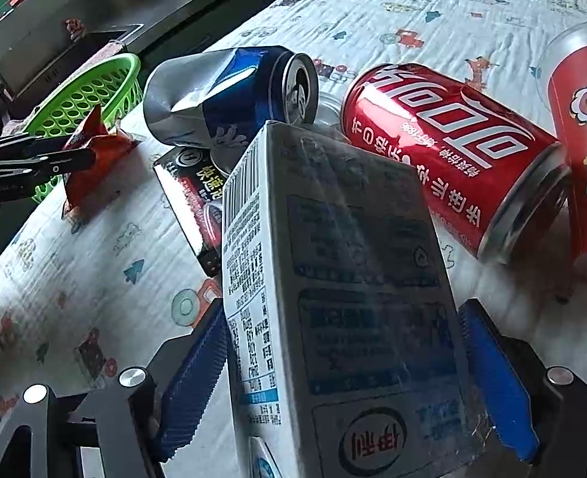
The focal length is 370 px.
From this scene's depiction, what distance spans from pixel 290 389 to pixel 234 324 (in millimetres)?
36

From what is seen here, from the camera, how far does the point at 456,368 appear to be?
9.6 cm

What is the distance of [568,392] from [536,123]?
0.20m

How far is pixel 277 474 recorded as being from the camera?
0.07 metres

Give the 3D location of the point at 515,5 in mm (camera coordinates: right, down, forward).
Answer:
(239, -257, 289)

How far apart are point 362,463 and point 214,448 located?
112mm

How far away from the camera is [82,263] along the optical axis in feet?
0.85

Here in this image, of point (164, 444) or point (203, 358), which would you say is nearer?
point (164, 444)

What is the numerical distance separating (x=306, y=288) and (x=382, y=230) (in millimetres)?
32

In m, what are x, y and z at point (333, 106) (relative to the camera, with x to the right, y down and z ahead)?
(0.028, -0.095, 0.250)

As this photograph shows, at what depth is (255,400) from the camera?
8.9 cm

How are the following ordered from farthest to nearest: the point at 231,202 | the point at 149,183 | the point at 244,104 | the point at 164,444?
the point at 149,183 → the point at 244,104 → the point at 231,202 → the point at 164,444

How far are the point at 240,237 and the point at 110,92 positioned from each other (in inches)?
22.85

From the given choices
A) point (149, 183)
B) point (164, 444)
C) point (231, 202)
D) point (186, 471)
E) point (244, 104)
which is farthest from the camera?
point (149, 183)

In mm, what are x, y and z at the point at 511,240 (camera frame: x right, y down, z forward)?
(83, 2, 123)

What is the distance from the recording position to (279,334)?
0.08 m

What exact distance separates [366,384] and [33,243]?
1.171 ft

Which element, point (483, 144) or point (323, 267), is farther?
point (483, 144)

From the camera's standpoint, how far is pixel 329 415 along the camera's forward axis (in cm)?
7.6

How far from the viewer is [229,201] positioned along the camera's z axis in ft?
0.40

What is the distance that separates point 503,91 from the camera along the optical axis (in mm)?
222

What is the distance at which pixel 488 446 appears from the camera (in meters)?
0.12

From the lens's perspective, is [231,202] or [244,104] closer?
[231,202]
